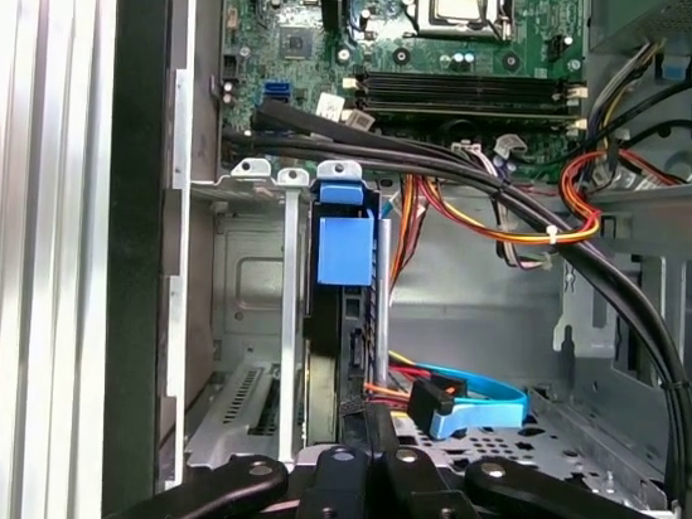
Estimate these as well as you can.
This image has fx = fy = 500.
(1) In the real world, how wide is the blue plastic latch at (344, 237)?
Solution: about 2.0 cm
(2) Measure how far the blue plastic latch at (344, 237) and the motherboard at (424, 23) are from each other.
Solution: about 20.4 cm
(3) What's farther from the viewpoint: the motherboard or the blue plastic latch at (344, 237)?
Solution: the motherboard
